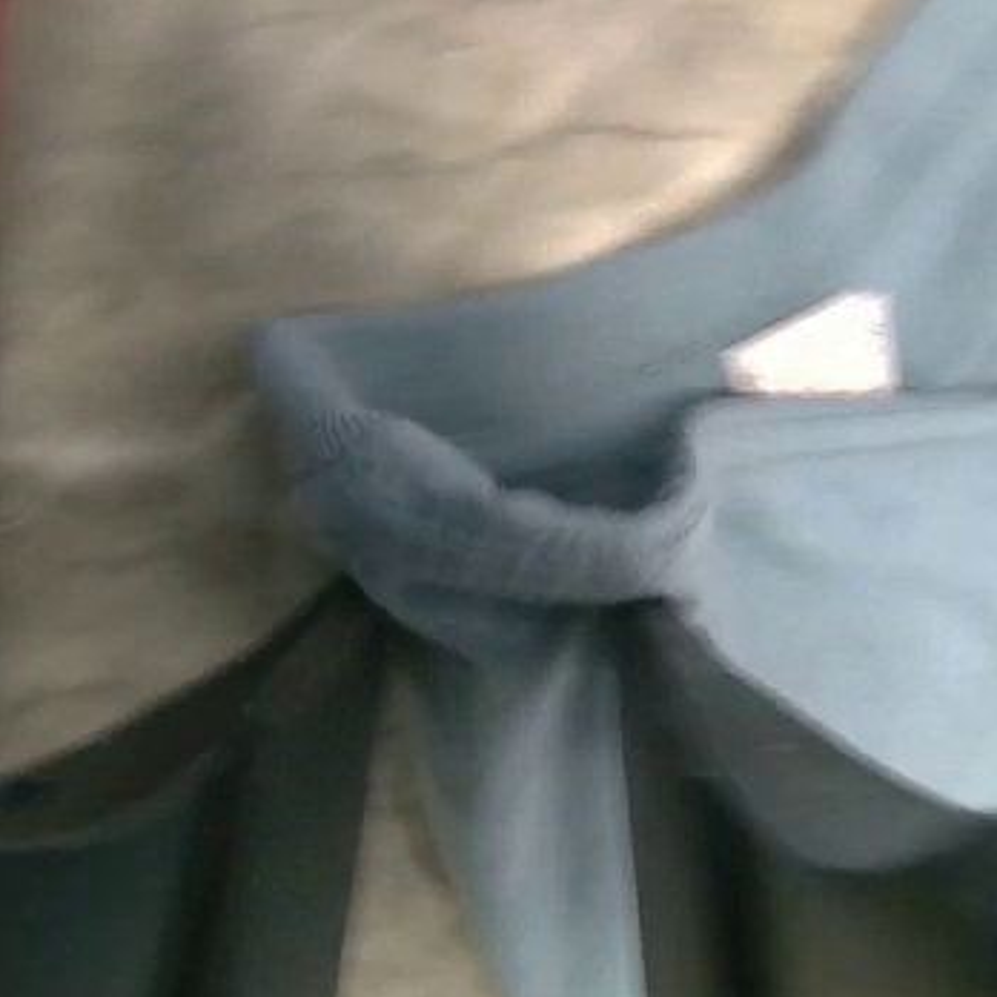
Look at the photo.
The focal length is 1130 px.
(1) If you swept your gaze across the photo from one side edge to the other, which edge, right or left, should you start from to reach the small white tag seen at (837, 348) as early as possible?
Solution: right
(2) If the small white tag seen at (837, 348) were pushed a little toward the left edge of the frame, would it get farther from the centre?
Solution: no
